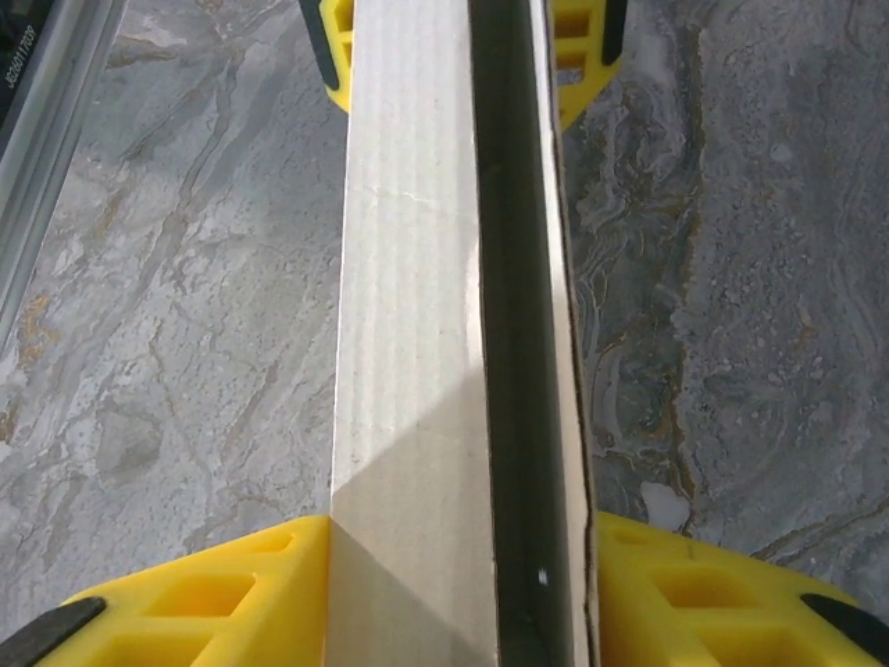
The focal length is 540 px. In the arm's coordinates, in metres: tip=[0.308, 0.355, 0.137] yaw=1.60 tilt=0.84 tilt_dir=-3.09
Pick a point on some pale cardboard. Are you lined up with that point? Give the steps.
Pale cardboard: at (459, 437)
Spot straight below the gripper: (452, 539)
Gap right in the image: about 0.002 m
Gap up in the image: about 0.014 m
Image right, in the arm's axes = (cos(yaw), sin(yaw)) = (cos(1.60), sin(1.60)) = (-0.029, 1.000)
Image up, in the arm's axes = (-sin(yaw), cos(yaw)) = (-1.000, -0.029)
Move = gap right * image right + gap up * image up = 0.002 * (-0.029, 1.000) + 0.014 * (-1.000, -0.029) = (-0.014, 0.002) m
Target = tip + move = (0.308, 0.355) + (-0.014, 0.002) = (0.294, 0.357) m
Distance to move = sqrt((-0.014)^2 + 0.002^2) = 0.014 m
Lined up (within 0.02 m)? 0.014 < 0.02, so yes
